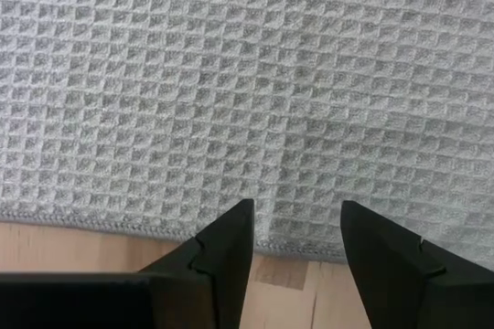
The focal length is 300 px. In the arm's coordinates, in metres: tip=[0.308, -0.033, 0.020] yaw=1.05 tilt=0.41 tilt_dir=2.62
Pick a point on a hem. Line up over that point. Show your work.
Hem: pixel (88, 222)
Going straight down, the gripper lands at: (296, 214)
Offset right in the image ≈ -0.093 m
Offset up in the image ≈ -0.004 m
Image right, in the arm's axes = (cos(yaw), sin(yaw)) = (cos(1.05), sin(1.05)) = (0.498, 0.867)
Image up, in the arm's axes = (-sin(yaw), cos(yaw)) = (-0.867, 0.498)
Move = offset right × image right + offset up × image up = -0.093 × (0.498, 0.867) + (-0.004) × (-0.867, 0.498) = (-0.043, -0.083) m
New position = tip + move = (0.308, -0.033) + (-0.043, -0.083) = (0.265, -0.116) m
Distance to move = √((-0.043)² + (-0.083)²) = 0.093 m
Lined up before the move (within 0.02 m)? 0.093 ≥ 0.02, so no
